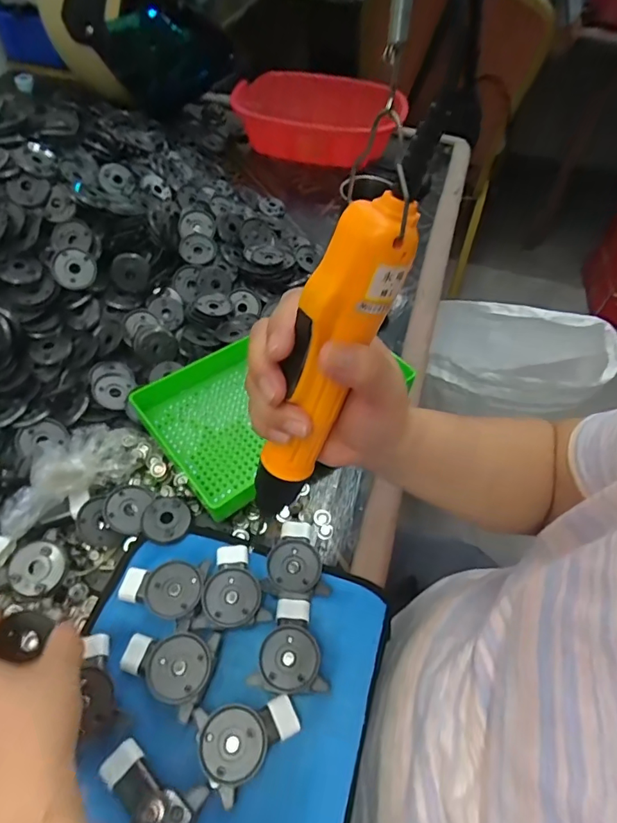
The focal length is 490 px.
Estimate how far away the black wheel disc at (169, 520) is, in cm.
40.9
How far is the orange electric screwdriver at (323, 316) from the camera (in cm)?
23.5
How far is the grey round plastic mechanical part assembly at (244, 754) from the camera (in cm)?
32.3
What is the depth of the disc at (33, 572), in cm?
37.0
